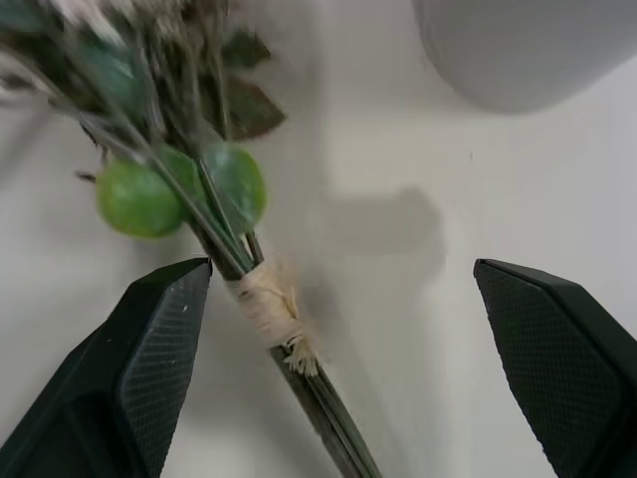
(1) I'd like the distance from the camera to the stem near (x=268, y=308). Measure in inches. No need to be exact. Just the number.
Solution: 5
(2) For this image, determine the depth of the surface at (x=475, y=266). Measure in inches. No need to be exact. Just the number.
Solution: 4
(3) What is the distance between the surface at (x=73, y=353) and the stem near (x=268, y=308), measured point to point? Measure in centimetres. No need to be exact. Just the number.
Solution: 6
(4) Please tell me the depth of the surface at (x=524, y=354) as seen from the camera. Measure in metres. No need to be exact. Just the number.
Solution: 0.08
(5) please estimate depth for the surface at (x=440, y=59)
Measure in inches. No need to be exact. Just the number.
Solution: 6
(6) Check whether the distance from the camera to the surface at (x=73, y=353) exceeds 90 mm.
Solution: nope
